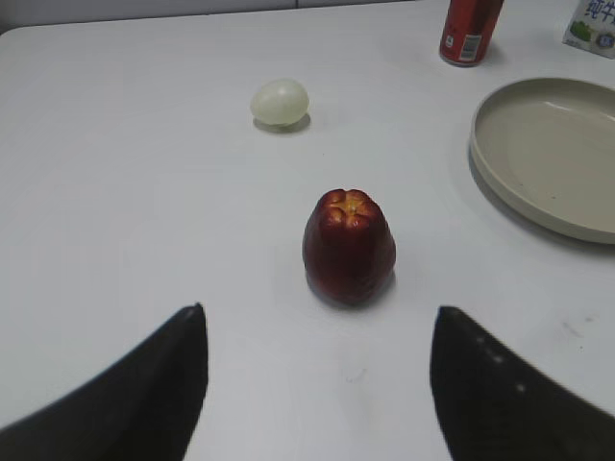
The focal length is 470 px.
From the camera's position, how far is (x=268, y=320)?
330mm

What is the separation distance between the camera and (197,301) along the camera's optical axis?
1.111 ft

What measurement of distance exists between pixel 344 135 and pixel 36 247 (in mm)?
289

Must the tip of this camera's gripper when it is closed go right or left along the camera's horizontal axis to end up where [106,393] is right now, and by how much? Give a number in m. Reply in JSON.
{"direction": "left", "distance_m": 0.036}

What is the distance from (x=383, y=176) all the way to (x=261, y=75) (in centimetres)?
21.0

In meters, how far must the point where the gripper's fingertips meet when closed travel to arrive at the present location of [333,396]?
0.19

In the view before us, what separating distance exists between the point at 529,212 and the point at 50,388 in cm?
36.2

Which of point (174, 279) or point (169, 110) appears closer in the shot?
point (174, 279)

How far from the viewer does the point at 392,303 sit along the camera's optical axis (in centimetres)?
34.1

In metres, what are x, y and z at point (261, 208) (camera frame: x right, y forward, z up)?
(-0.041, 0.401, 0.007)

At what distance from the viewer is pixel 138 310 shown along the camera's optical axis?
0.33m

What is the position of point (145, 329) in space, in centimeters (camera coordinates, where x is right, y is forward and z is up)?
(-11.2, 32.3, -7.7)

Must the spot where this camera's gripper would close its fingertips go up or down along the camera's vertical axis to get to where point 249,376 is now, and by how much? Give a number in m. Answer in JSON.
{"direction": "down", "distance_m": 0.070}

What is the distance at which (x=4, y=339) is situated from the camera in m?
0.32

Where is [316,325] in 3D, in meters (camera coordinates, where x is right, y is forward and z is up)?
(0.004, 0.328, -0.075)

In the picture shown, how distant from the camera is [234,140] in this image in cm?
46.3

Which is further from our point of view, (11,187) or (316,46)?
(316,46)

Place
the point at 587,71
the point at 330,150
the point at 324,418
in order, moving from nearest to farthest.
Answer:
the point at 324,418 < the point at 330,150 < the point at 587,71

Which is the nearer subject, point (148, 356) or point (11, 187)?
point (148, 356)

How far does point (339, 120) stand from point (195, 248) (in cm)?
21.4

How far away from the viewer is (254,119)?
489 millimetres

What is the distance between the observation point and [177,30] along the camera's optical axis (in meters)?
0.61

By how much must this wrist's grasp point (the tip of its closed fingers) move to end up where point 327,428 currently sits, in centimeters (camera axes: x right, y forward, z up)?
(0.8, 16.3, -9.4)

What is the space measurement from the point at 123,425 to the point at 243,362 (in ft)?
0.81

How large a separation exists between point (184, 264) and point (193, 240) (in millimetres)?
24

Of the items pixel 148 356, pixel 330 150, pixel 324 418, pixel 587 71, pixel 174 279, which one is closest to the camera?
pixel 148 356

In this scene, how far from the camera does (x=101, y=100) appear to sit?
1.650 ft
